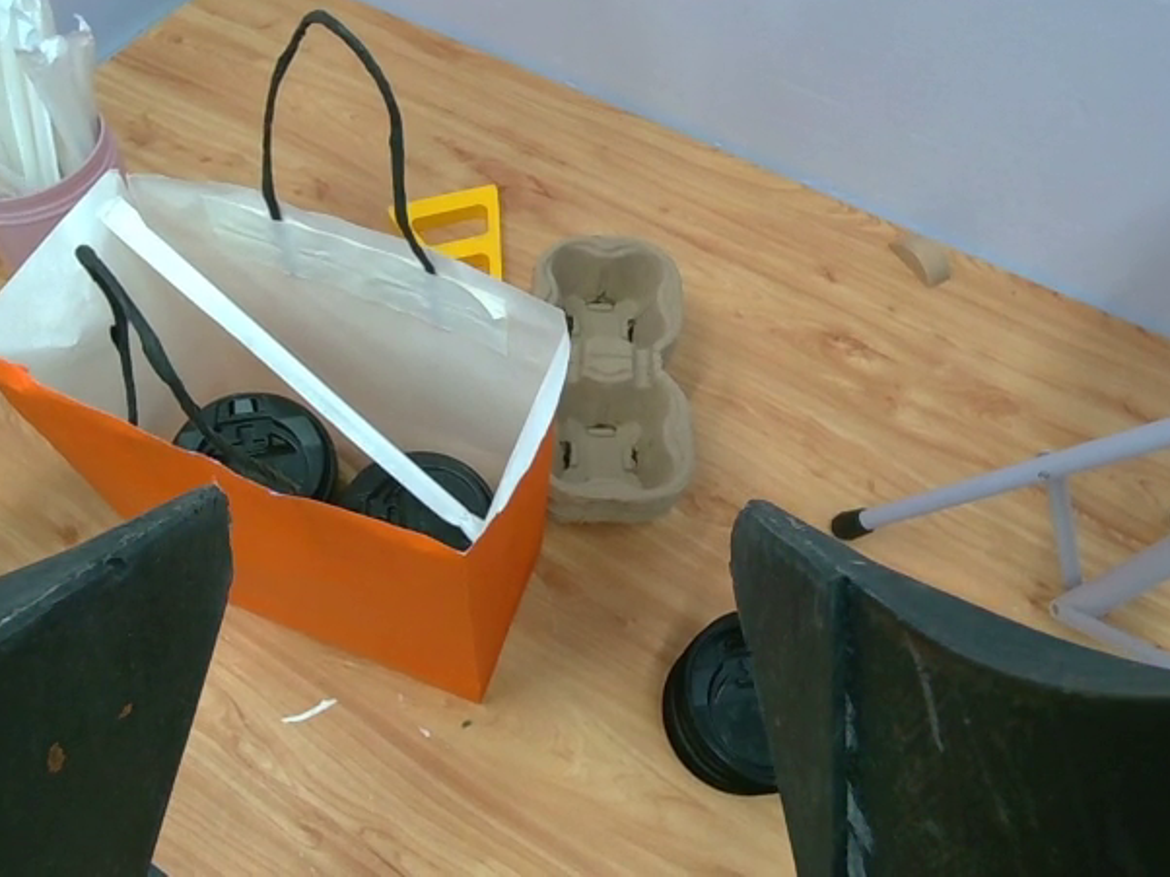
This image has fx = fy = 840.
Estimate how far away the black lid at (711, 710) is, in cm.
46.0
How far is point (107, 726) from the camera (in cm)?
10.4
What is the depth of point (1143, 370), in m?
0.66
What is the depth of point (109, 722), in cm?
10.4
